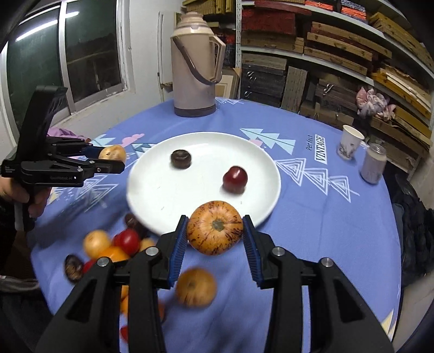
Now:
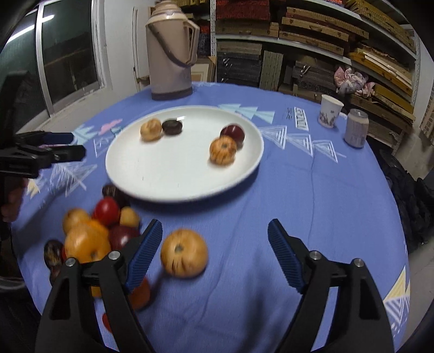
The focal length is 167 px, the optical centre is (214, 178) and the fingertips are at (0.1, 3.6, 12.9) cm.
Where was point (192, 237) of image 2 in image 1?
[204, 276]
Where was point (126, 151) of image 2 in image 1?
[147, 175]
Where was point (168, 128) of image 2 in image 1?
[188, 156]
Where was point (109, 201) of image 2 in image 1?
[131, 232]
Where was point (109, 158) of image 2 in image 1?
[131, 183]
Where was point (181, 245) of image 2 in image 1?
[193, 283]
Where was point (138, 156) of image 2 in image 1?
[158, 183]
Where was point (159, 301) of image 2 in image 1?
[169, 324]
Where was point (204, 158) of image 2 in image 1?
[220, 193]
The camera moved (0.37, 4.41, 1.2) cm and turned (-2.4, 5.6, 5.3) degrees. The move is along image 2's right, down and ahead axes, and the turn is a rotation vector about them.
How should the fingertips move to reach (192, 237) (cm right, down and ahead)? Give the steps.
Match in image 1: (204, 276)
Lens distortion: too large to triangulate
Depth by eye ≈ 14.3 cm
Right of the camera ≈ -2.0 cm
Down from the camera ≈ 5.3 cm
From the fingertips = (right, down, depth) - fingertips = (-2.0, 5.3, 14.3) - (0.1, 3.6, 12.9) = (-2.1, 1.7, 1.4) cm
If I closed now, would that point be between the fingertips? no
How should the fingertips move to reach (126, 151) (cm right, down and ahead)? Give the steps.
Match in image 1: (147, 175)
Lens distortion: too large to triangulate
Depth by eye ≈ 26.6 cm
Right of the camera ≈ -15.7 cm
Down from the camera ≈ -5.0 cm
From the fingertips = (right, down, depth) - fingertips = (-15.7, -5.0, 26.6) - (0.1, 3.6, 12.9) = (-15.8, -8.6, 13.7) cm
If I closed now, would that point be between the fingertips? no
